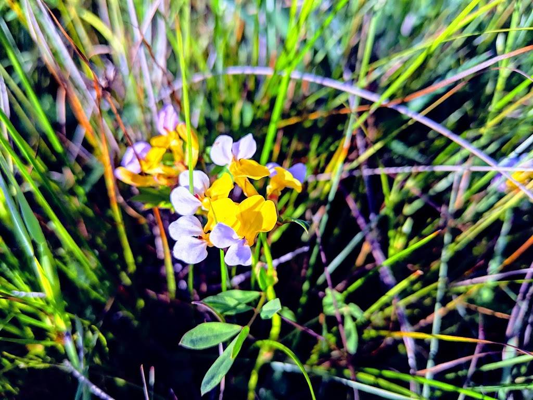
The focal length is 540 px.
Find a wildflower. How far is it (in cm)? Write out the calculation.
Location: (201, 241)
Endpoints: (168, 232), (250, 252)
Size in pixels = sqrt((250 - 168)^2 + (252 - 232)^2) = 84 px
True size: about 1.2 cm
Depth = focal length * true size / size in pixels = 540 * 1.2 / 84 = 7.7 cm
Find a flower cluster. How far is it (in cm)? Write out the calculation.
Location: (208, 194)
Endpoints: (132, 146), (273, 227)
Size in pixels = sqrt((273 - 132)^2 + (227 - 146)^2) = 163 px
True size: about 2.5 cm
Depth = focal length * true size / size in pixels = 540 * 2.5 / 163 = 8.3 cm
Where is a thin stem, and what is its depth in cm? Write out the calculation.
Location: (185, 104)
Endpoints: (177, 20), (193, 194)
Size in pixels = sqrt((193 - 177)^2 + (194 - 20)^2) = 175 px
True size: about 2.4 cm
Depth = focal length * true size / size in pixels = 540 * 2.4 / 175 = 7.4 cm
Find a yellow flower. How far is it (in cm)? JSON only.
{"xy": [243, 216], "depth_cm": 7.6}
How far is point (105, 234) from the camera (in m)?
0.108
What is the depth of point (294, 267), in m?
0.109
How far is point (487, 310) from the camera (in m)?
0.104
